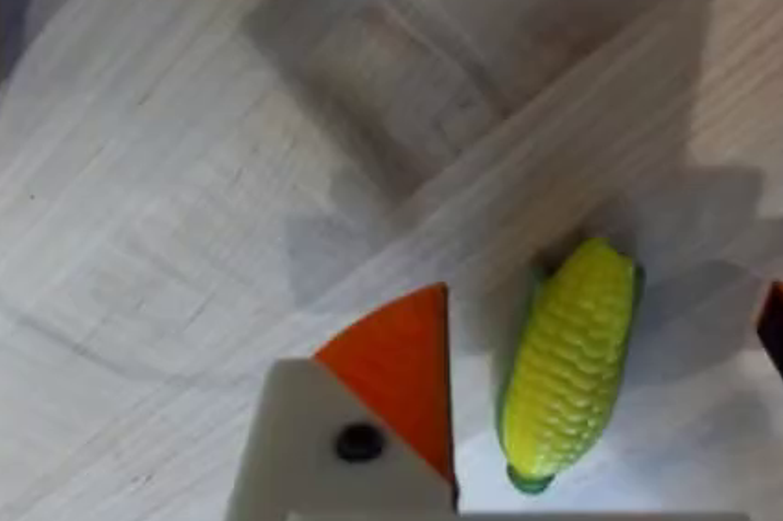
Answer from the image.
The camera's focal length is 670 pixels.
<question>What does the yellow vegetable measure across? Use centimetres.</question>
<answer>3.2 cm</answer>
